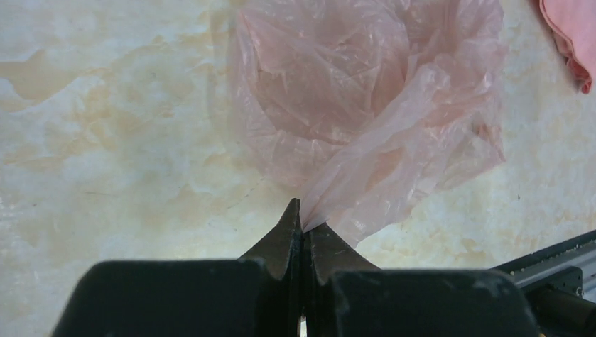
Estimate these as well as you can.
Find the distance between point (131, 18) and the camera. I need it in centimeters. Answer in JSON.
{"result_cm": 21.4}
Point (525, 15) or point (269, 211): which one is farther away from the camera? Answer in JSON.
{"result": "point (525, 15)"}
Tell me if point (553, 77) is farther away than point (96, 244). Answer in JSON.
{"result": true}
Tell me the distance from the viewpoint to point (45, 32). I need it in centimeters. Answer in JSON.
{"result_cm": 19.6}
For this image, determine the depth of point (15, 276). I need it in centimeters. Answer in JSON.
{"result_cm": 20.1}
